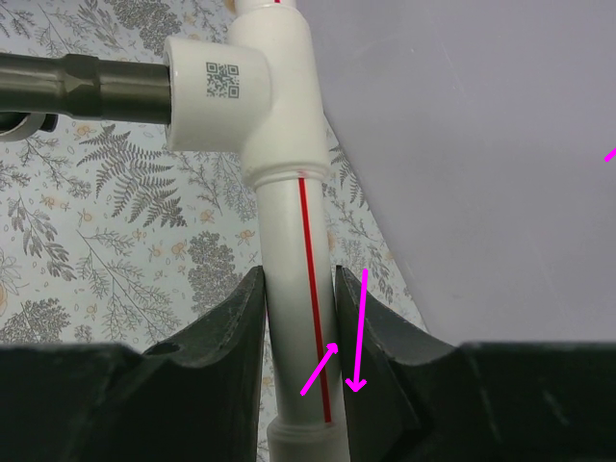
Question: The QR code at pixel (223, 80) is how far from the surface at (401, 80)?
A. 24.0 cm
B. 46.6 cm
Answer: B

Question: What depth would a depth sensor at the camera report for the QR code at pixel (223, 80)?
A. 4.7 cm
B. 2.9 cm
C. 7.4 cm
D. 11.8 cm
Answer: D

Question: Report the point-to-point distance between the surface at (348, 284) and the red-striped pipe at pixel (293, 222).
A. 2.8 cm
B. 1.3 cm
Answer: A

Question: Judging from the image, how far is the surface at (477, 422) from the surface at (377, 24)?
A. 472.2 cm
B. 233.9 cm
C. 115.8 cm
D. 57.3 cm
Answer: D

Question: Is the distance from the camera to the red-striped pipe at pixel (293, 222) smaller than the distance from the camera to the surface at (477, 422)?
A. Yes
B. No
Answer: B

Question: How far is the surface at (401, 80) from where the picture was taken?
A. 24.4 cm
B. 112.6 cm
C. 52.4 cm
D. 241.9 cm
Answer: C

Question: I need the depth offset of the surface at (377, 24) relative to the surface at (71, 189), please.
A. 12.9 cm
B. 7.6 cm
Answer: B

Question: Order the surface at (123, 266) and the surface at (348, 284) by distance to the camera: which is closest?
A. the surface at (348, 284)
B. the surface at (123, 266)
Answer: A

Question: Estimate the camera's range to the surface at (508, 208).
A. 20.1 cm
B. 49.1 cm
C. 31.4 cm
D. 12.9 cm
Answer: B

